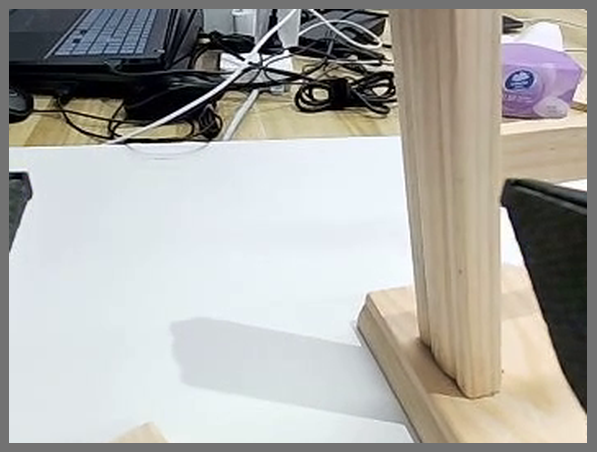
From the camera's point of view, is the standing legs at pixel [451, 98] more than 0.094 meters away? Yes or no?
yes
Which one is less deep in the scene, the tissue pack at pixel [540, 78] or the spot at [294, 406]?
spot at [294, 406]
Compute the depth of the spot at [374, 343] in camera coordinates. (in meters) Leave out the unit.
0.285
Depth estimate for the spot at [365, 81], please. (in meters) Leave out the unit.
0.588
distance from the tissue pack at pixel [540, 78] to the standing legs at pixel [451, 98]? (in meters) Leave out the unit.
0.432
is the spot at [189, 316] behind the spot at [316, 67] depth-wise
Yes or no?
no
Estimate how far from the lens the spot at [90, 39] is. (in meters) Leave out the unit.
0.620
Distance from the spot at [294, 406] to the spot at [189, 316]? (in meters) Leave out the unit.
0.084
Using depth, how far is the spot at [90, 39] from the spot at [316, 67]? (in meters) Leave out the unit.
0.301
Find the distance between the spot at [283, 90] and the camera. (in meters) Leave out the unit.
0.608
